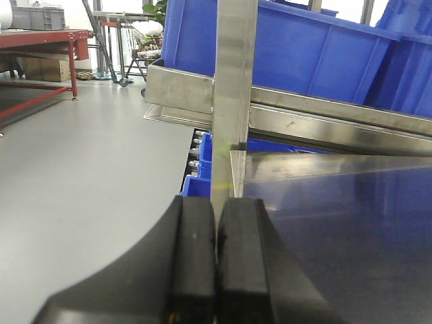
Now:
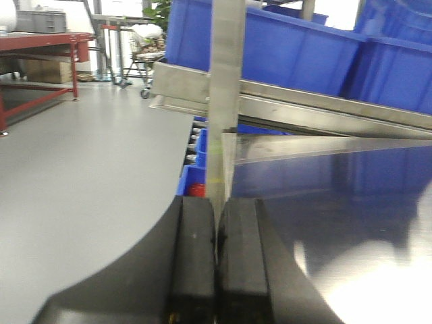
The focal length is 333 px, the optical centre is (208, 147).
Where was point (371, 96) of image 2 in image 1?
[406, 105]
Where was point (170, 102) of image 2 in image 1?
[168, 112]
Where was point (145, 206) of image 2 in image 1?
[144, 215]
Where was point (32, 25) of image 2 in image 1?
[28, 22]
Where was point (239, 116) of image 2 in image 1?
[249, 129]
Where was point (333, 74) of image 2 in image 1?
[358, 78]
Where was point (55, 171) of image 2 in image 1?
[50, 176]
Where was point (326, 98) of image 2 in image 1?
[353, 108]
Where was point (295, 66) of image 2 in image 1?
[314, 69]
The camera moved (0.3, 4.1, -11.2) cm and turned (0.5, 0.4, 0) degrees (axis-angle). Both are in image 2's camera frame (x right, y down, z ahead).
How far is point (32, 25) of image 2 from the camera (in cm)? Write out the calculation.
In image 1: (28, 22)
Lens distortion: small
Corrected for the turn = (28, 22) rotated by (-0.5, -0.4, 0) degrees = (26, 25)
Disparity in x = 26 − 32 = -6 px, too small to triangulate
Depth by eye ≈ 348.2 cm
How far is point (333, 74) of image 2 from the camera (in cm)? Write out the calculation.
In image 1: (358, 78)
Lens distortion: small
Corrected for the turn = (358, 78) rotated by (-0.5, -0.4, 0) degrees = (355, 81)
Disparity in x = 355 − 333 = 22 px
Pixels from centre = 355 − 208 = 147 px
Depth = (focal length × move right − pixels from centre × move ahead) ÷ disparity = (333 × 0.3 − 147 × (-11.2)) ÷ 22 = (99.9 − (-1646.4)) ÷ 22 = 1746.3 ÷ 22 = 79.4 cm
